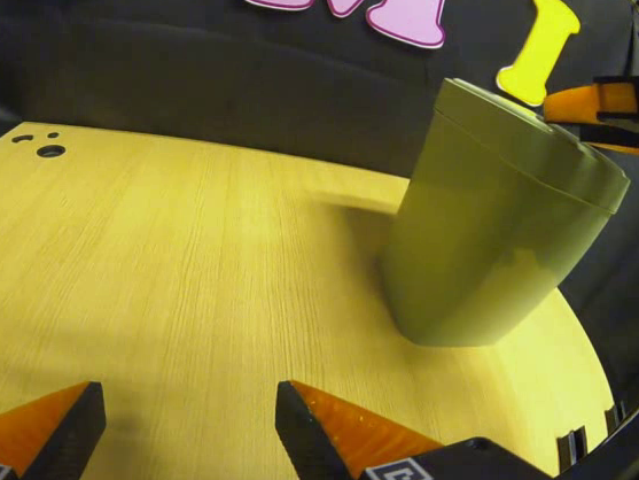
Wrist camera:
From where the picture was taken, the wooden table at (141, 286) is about 362 millimeters away.
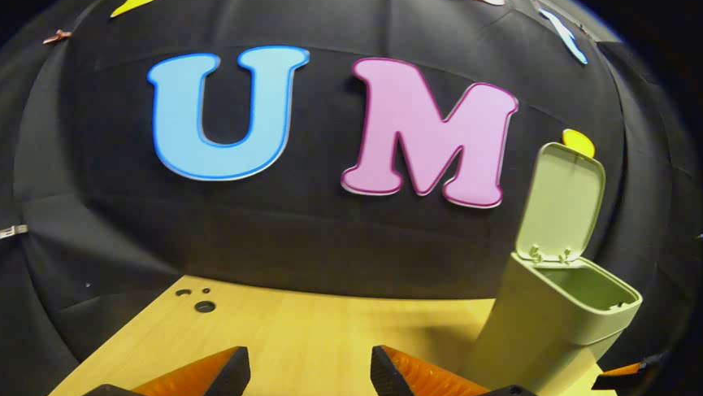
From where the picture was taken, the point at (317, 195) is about 511 millimeters away.
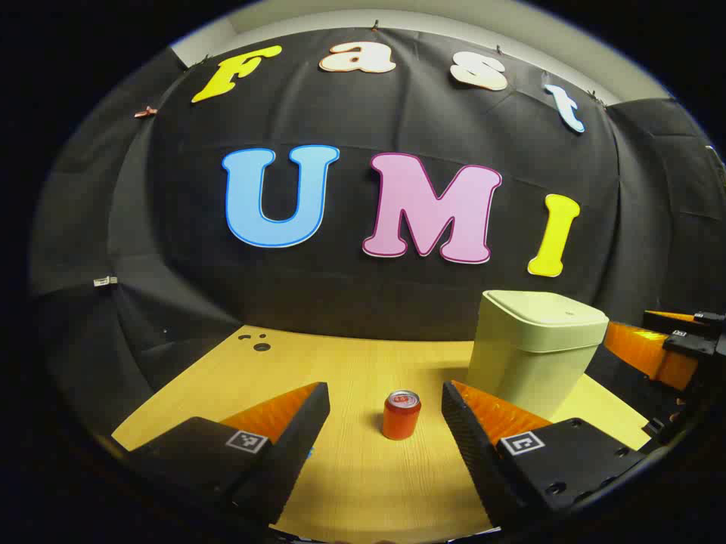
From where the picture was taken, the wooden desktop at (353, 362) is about 632 millimeters away.
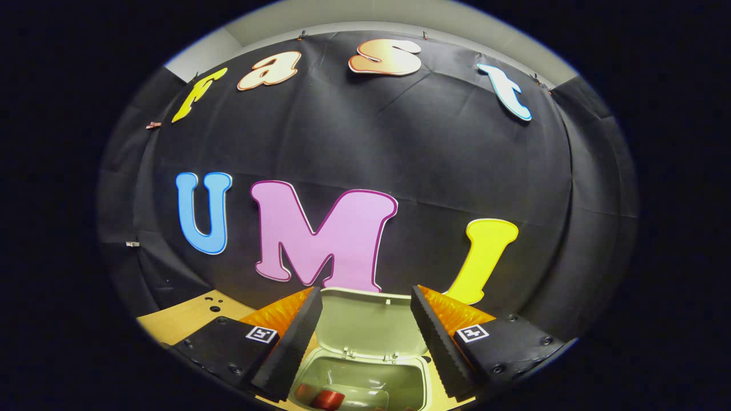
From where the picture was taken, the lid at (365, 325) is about 200 millimeters away.
